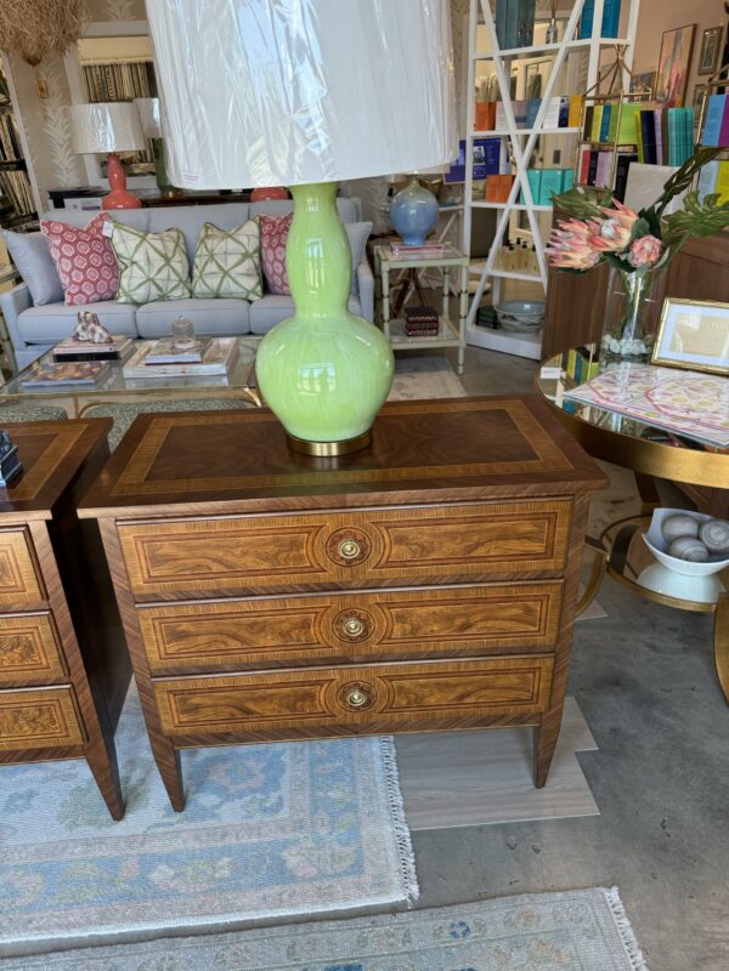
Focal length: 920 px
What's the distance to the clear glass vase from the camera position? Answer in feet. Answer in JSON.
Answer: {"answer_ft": 10.2}
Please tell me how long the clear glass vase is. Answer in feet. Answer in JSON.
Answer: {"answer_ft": 1.0}
